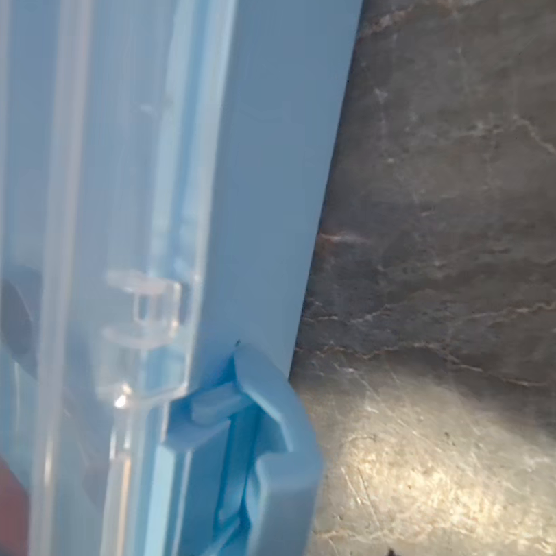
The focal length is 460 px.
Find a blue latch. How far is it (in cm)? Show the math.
Location: (221, 524)
Edges: (150, 513), (305, 545)
Span in pixels = sqrt((305 - 150)^2 + (545 - 513)^2) = 158 px
Physical span ≈ 3.4 cm
Depth = focal length * physical span / span in pixels = 460 * 3.4 / 158 = 9.9 cm
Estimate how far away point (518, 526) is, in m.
0.129
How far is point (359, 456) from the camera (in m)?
0.147
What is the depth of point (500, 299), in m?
0.121
